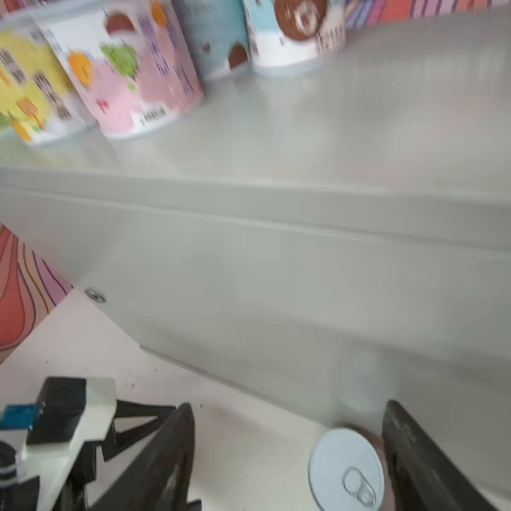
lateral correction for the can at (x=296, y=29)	right
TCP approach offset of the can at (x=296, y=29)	17.0 cm
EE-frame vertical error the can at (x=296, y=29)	12.7 cm up
